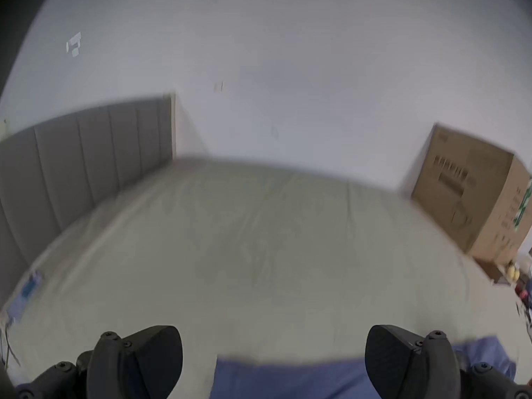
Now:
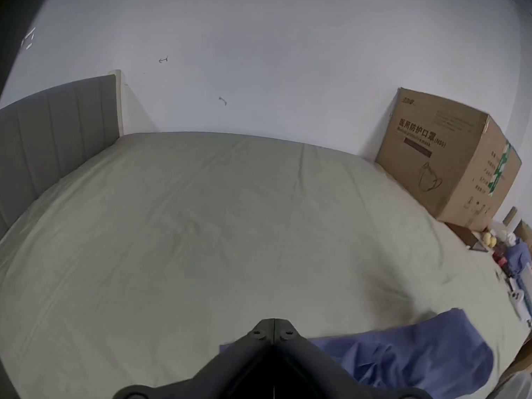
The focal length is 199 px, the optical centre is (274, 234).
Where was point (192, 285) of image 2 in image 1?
[274, 309]
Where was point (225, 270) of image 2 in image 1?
[300, 298]
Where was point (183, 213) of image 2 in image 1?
[256, 244]
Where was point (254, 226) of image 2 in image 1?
[319, 261]
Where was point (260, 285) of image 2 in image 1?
[328, 311]
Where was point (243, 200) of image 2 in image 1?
[306, 236]
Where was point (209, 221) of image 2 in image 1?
[280, 254]
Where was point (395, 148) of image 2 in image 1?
[430, 185]
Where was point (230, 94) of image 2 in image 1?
[281, 128]
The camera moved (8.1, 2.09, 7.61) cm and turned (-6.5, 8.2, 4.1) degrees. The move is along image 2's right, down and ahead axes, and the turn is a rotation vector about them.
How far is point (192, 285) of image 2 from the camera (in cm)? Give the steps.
In image 1: (274, 309)
Lens distortion: too large to triangulate
Estimated depth ≈ 27.4 cm
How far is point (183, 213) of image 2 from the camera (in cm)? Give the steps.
In image 1: (256, 244)
Lens distortion: too large to triangulate
Estimated depth ≈ 39.0 cm
